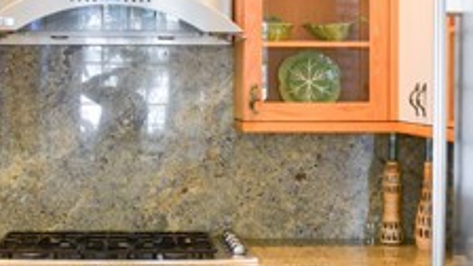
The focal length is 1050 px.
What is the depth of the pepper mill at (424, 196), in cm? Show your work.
Endpoints: (426, 141), (424, 250)
Actual size ≈ 38.9 cm
Size in pixels = √((426 − 424)² + (250 − 141)²) = 109 px
Distance from the camera = focal length × actual size / size in pixels = 1050 × 38.9 / 109 = 374.7 cm
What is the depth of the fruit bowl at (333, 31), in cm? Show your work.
Endpoints: (307, 32), (356, 31)
Actual size ≈ 17.5 cm
Size in pixels = √((356 − 307)² + (32 − 31)²) = 49 px
Distance from the camera = focal length × actual size / size in pixels = 1050 × 17.5 / 49 = 375.0 cm
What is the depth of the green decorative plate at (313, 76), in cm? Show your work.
Endpoints: (277, 76), (341, 76)
Actual size ≈ 22.6 cm
Size in pixels = 341 − 277 = 64 px
Distance from the camera = focal length × actual size / size in pixels = 1050 × 22.6 / 64 = 370.8 cm
